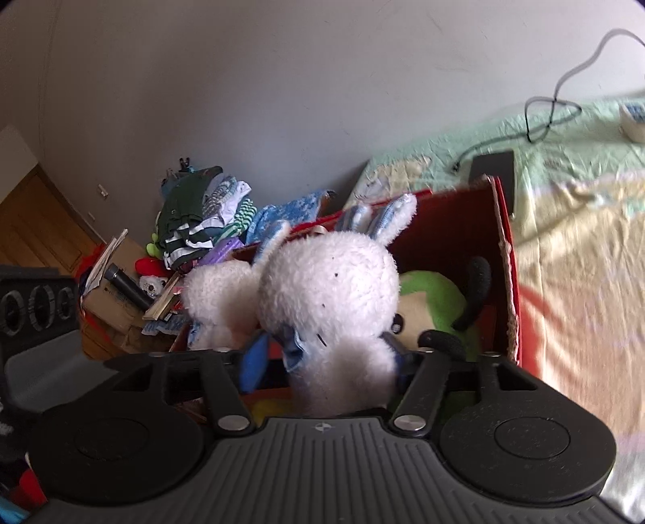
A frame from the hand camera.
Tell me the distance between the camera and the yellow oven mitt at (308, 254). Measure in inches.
I can't see the yellow oven mitt here.

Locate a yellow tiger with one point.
I can't answer that: there isn't a yellow tiger in the photo.

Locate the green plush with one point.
(431, 298)

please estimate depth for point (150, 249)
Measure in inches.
37.4 inches

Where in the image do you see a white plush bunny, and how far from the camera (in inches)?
(326, 290), 4.7 inches

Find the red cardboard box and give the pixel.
(443, 225)

